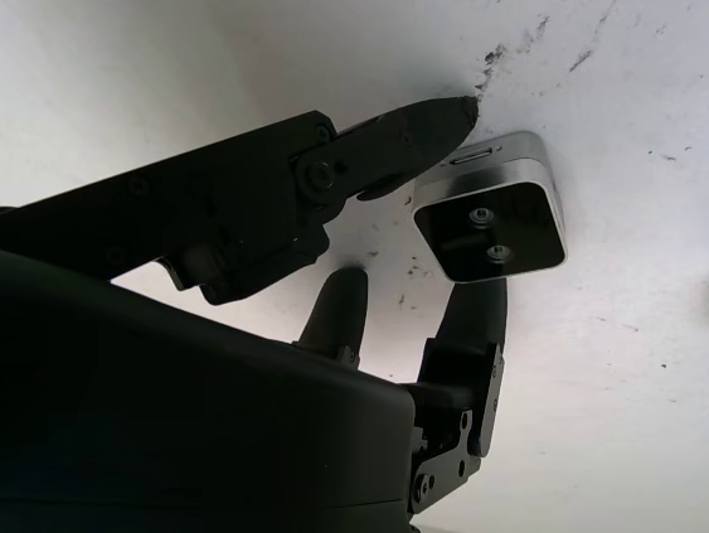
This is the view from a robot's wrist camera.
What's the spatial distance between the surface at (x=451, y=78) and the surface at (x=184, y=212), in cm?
About 9.7 centimeters
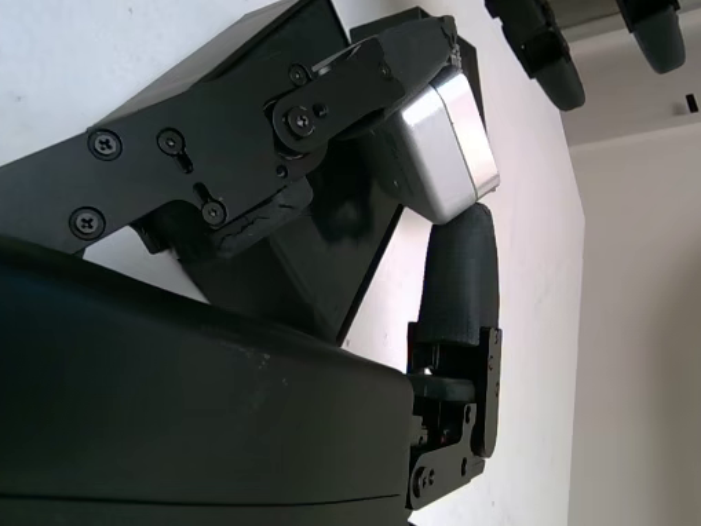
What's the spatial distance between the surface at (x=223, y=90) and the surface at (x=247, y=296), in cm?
About 9.2 centimeters
